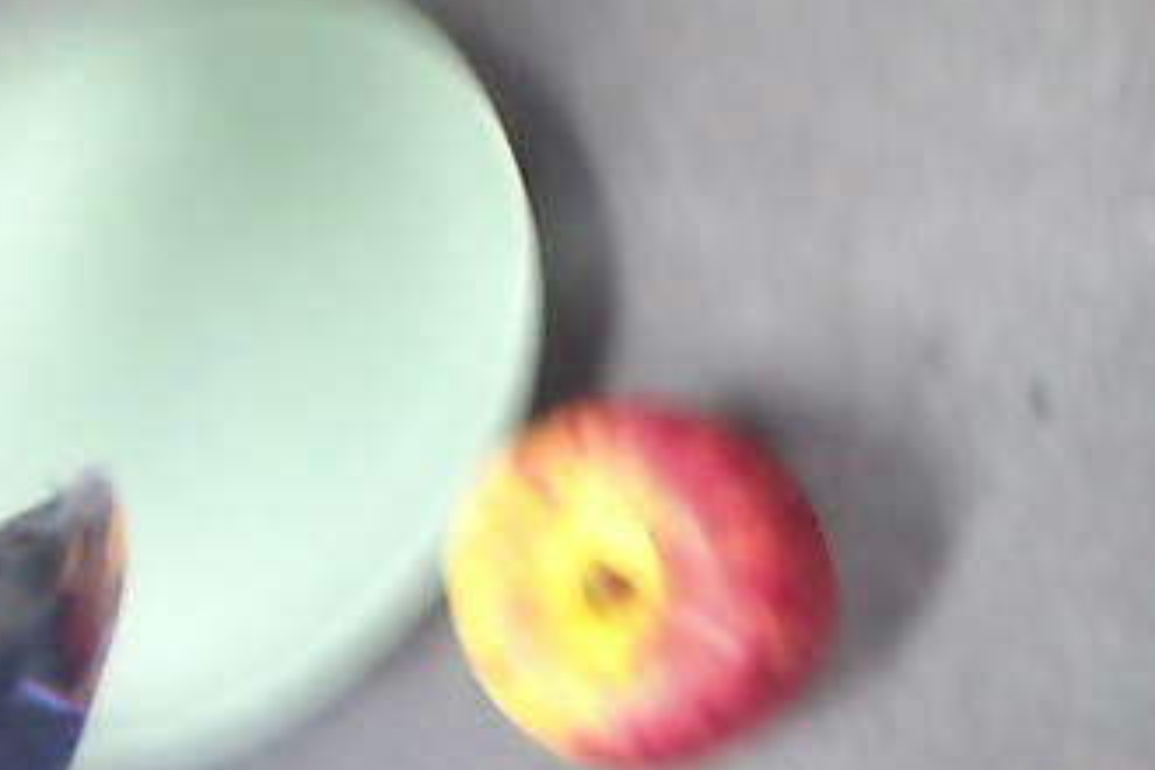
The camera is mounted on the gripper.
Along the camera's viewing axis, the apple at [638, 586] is 11.1 in out.
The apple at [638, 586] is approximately 2.6 in in width.
